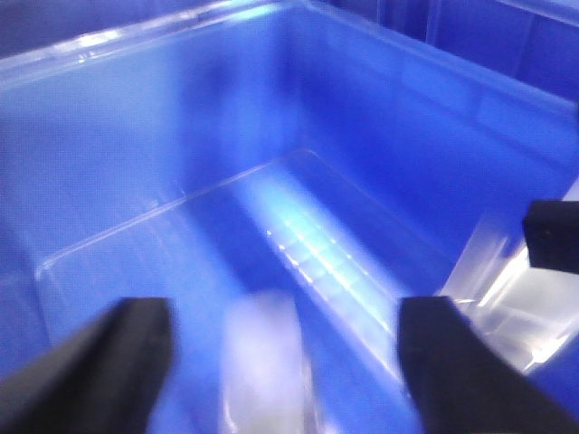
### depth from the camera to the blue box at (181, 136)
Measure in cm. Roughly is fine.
approx. 39 centimeters

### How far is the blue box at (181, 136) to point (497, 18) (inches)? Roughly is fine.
approx. 12 inches

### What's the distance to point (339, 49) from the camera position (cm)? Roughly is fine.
approx. 39 centimeters

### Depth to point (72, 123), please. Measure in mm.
approx. 327 millimeters

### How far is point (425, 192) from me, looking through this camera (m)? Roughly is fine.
approx. 0.36 meters

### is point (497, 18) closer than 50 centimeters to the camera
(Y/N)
Y

